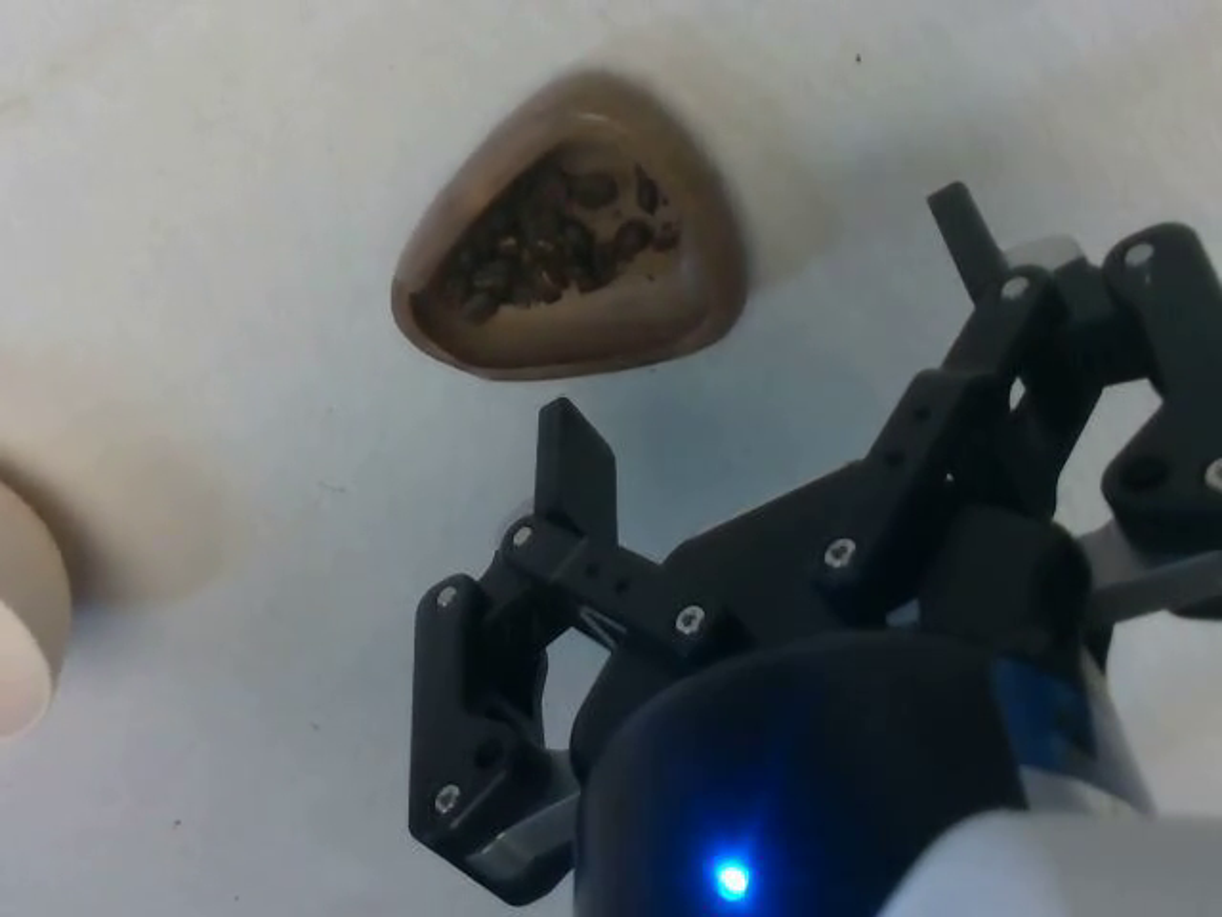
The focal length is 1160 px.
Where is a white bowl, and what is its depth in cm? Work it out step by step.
Location: (21, 608)
Endpoints: (36, 514), (36, 721)
Apparent span = 721 - 514 = 207 px
True span ≈ 7.0 cm
Distance = focal length × true span / apparent span = 1160 × 7.0 / 207 = 39.2 cm
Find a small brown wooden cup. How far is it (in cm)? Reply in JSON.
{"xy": [566, 235], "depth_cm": 30.7}
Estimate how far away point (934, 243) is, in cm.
30.2
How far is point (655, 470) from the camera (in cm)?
36.7
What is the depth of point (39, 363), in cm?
36.5
